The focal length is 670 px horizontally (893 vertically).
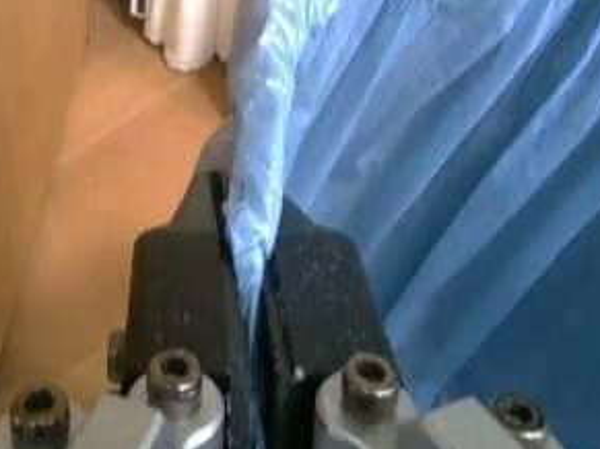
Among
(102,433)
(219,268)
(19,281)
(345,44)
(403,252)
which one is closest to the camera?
(102,433)

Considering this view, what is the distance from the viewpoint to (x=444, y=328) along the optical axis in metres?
0.263

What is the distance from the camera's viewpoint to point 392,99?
0.642ft

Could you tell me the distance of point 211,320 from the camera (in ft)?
0.320

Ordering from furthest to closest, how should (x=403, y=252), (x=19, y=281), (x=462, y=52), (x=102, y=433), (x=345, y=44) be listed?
(x=19, y=281) → (x=403, y=252) → (x=462, y=52) → (x=345, y=44) → (x=102, y=433)

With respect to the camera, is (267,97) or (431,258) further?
(431,258)

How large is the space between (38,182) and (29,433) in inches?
17.10

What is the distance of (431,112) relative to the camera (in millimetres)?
204

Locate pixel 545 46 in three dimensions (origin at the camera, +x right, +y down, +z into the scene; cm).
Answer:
(6.8, -3.8, 20.5)

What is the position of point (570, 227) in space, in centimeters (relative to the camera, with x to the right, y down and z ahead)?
(8.6, 0.1, 23.7)

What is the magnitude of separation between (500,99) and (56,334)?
0.367 meters

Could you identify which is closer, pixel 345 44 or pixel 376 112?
pixel 345 44

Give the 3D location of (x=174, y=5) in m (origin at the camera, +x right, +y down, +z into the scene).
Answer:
(-0.117, -0.153, 0.607)

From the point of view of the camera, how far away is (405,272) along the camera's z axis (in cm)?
24.2

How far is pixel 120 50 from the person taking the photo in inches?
24.75

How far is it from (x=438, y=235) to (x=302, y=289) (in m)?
0.138

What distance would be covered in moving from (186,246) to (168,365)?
2.4 centimetres

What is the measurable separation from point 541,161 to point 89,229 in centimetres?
38.8

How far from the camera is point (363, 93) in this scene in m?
0.188

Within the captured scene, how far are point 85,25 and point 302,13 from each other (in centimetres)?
50.4

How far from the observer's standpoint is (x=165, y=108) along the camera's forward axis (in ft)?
1.993

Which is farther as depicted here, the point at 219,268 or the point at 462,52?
the point at 462,52

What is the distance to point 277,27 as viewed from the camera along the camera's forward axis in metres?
0.121
